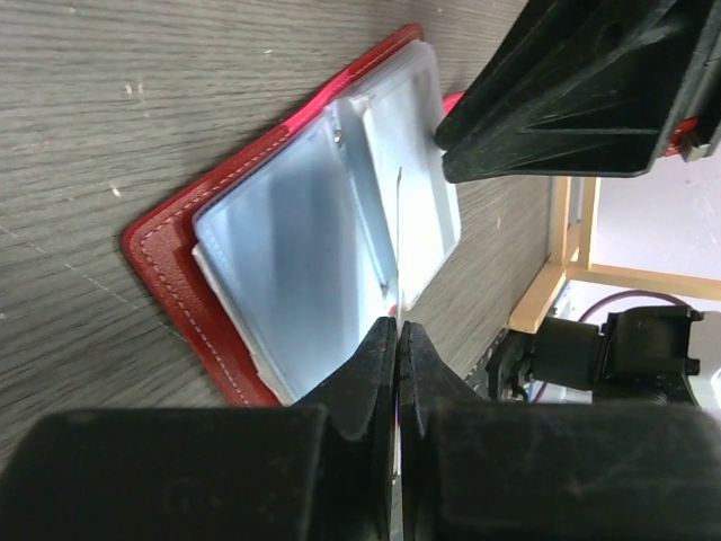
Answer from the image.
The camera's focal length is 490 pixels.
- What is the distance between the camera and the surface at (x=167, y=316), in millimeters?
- 128 mm
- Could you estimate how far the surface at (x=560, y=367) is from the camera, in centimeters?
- 41.7 cm
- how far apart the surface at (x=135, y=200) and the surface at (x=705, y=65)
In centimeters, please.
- 16.5 cm
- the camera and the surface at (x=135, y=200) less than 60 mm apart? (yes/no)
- No
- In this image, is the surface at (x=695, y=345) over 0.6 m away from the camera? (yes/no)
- No
